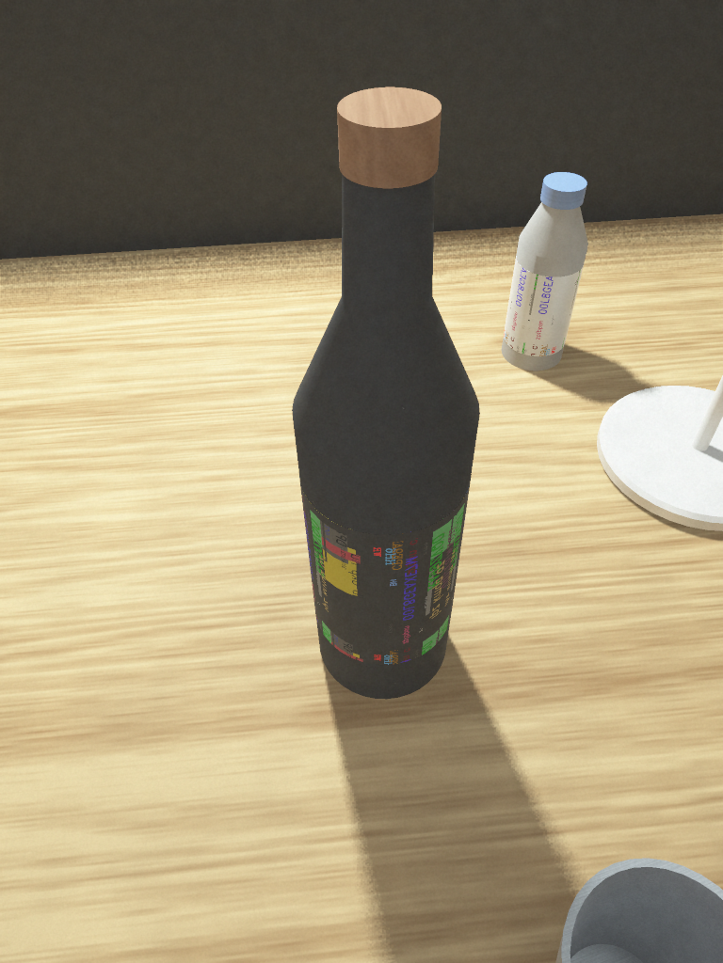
**Question:** Distance of the spot at pixel (334, 218) relative to the bottle @ (385, 414)?
**Answer:** 53.2 cm

**Question:** Which sits further from the lens, the bottle @ (385, 414) or the spot at pixel (334, 218)?
**Answer:** the spot at pixel (334, 218)

**Question:** How much more remote from the camera is the spot at pixel (294, 272) than the spot at pixel (413, 236)?
**Answer:** 48.0 cm

**Question:** Distance of the spot at pixel (661, 886) from the lens?
**Answer:** 27.6 cm

**Question:** How far back from the lens is the spot at pixel (606, 458)?
**Answer:** 51.0 cm

**Question:** Depth to the spot at pixel (138, 30), please.
**Answer:** 59.1 cm

**Question:** From where this photo was taken, how far away is the spot at pixel (40, 763)?
**Answer:** 38.2 cm

